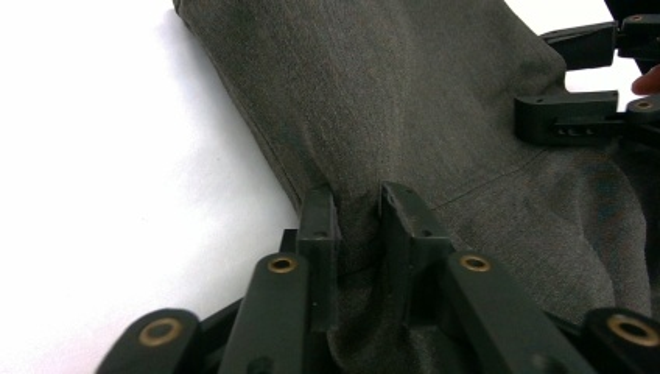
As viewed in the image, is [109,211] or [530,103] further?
[530,103]

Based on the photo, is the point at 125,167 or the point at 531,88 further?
the point at 531,88

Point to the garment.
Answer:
(405, 102)

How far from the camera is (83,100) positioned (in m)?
0.126

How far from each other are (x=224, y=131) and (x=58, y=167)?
60 millimetres

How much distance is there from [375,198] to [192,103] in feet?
0.293

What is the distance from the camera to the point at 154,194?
0.424 ft

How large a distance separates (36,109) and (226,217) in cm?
7.6

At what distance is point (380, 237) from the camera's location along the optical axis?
0.356ft

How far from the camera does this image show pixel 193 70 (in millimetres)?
147

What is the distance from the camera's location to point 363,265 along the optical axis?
0.104 metres

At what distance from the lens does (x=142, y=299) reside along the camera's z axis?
120mm

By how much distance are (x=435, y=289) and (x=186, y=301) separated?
93 millimetres

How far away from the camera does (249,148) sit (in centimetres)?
15.0

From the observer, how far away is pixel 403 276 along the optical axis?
8.0cm

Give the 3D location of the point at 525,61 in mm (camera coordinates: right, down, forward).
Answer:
(112, -72, 193)

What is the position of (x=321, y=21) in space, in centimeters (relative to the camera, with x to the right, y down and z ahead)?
(-0.3, -5.6, 11.3)
